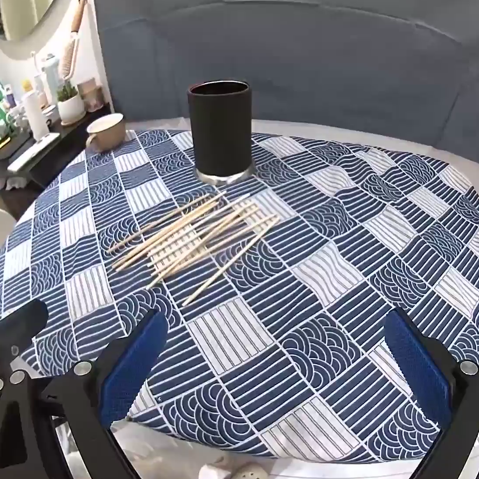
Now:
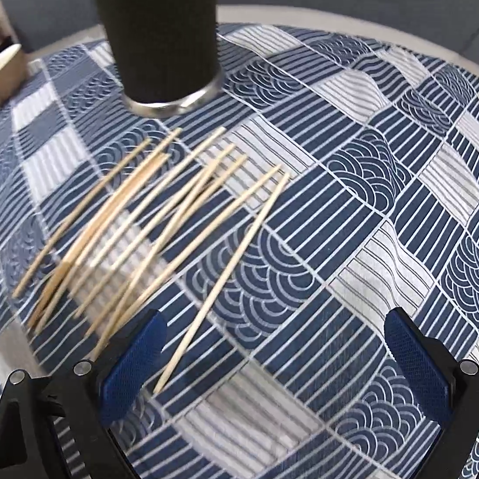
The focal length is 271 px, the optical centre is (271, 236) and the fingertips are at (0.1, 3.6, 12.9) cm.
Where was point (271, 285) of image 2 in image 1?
[259, 264]
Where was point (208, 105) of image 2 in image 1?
[243, 182]
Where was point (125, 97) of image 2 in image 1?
[196, 170]
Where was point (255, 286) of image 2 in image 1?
[251, 264]
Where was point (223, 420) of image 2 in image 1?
[215, 326]
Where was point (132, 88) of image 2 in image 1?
[202, 166]
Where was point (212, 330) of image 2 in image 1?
[223, 280]
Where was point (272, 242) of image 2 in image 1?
[264, 246]
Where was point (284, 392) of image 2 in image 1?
[255, 317]
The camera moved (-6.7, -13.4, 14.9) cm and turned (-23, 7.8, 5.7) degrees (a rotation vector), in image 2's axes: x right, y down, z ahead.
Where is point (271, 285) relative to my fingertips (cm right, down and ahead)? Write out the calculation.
Match in image 1: (259, 264)
Lens distortion: small
Corrected for the turn = (259, 264) rotated by (23, -7.8, -5.7) degrees = (217, 155)
Shift in y = 155 - 285 = -130 px
Pixels from centre = 155 - 236 = -81 px
Depth = (focal length * move down - pixels from centre * move ahead) / shift = (271 * (-13.4) - (-81) * 14.9) / (-130) = (-3631.4 - (-1206.9)) / (-130) = -2424.5 / (-130) = 18.6 cm
Right of the camera = (x - centre x) * depth / focal length = (271 - 271) * 18.6 / 271 = 0.0 cm
Down from the camera = (y - centre y) * depth / focal length = (285 - 236) * 18.6 / 271 = 3.4 cm
From the fingertips = (right, down, depth) - fingertips = (0.0, 3.4, 18.6) - (0.1, 3.6, 12.9) = (-0.1, -0.2, 5.7) cm
Between the fingers? no
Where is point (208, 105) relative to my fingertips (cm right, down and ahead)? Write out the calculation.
Match in image 1: (243, 182)
Lens distortion: too large to triangulate
Depth by eye: about 24.0 cm
Right of the camera: about -6.3 cm
Down from the camera: about -13.0 cm
From the fingertips = (right, down, depth) - fingertips = (-6.3, -13.0, 24.0) - (0.1, 3.6, 12.9) = (-6.4, -16.6, 11.1) cm
Between the fingers? no
